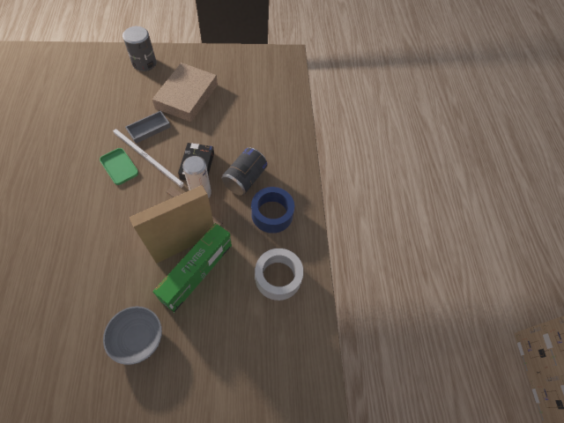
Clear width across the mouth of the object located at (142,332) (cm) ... 11
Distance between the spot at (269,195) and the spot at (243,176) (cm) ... 8
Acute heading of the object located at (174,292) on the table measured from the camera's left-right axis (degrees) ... 54
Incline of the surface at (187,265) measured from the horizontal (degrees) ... 0
